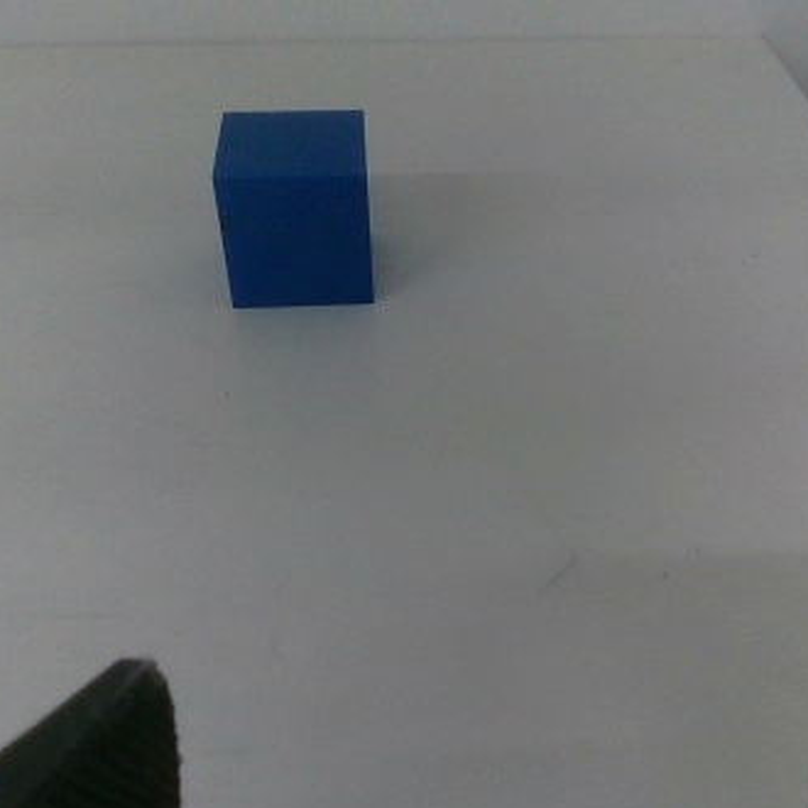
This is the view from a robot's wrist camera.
Prompt: What distance is the blue cube from the camera at in cm?
Response: The blue cube sits about 36.9 cm away.

Prompt: Judging by the image, how wide do you think the blue cube is in cm?
Response: Around 5.0 cm, I'd say.

Prompt: Along whichever side is longest, how long is the blue cube in cm?
Response: Around 7.1 cm long.

